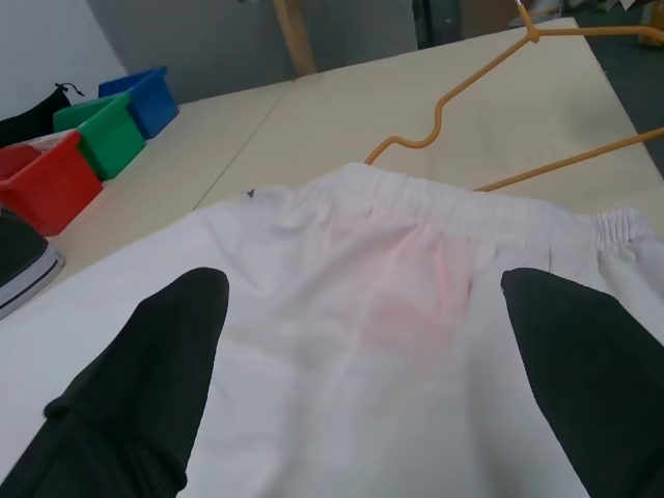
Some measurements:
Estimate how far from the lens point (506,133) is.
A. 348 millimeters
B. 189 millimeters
A
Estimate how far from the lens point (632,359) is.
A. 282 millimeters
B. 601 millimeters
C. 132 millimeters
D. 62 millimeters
D
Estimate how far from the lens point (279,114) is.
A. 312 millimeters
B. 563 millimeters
B
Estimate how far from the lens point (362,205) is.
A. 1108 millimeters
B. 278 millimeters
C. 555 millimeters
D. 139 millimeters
B
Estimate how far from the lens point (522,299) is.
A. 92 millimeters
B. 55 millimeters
A
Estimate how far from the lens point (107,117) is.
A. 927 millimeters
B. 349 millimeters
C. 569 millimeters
C
